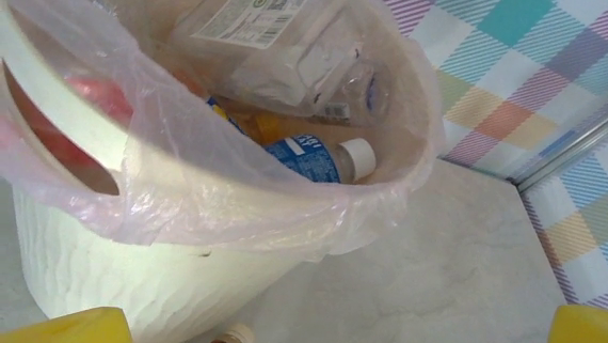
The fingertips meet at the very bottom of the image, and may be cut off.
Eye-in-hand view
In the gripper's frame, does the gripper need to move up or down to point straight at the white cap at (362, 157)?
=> Move the gripper down.
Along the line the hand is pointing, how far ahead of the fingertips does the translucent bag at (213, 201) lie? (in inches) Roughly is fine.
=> I'd say 3 inches.
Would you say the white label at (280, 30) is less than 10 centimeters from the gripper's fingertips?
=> Nope.
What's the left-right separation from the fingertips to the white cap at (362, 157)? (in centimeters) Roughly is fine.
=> Roughly 2 centimeters to the right.
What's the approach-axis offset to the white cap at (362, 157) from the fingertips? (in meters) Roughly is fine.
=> 0.21 meters along the approach axis.
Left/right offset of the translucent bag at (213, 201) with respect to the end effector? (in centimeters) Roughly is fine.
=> That's 5 centimeters to the left.
